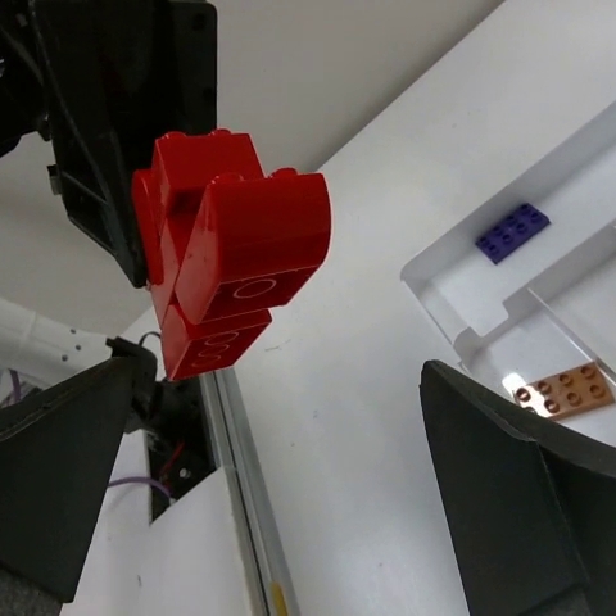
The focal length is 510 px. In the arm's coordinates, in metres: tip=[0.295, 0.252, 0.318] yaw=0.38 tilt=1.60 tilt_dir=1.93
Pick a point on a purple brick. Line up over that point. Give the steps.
Purple brick: pixel (526, 221)
Where the gripper would land: (554, 581)
Error right in the picture ≈ 0.076 m, after correcting for the viewing angle (in raw pixels, the point is left of the landing spot)
Error up in the picture ≈ 0.298 m
Picture right, in the arm's axes = (cos(yaw), sin(yaw)) = (cos(0.38), sin(0.38)) = (0.929, 0.371)
Picture up, in the arm's axes = (-sin(yaw), cos(yaw)) = (-0.371, 0.929)
Move = error right * picture right + error up * picture up = 0.076 * (0.929, 0.371) + 0.298 * (-0.371, 0.929) = (-0.040, 0.305) m
New position = tip + move = (0.295, 0.252) + (-0.040, 0.305) = (0.255, 0.557) m
Distance to move = sqrt((-0.040)^2 + 0.305^2) = 0.308 m
Lined up to begin with (within 0.02 m)? 0.308 >= 0.02, so no
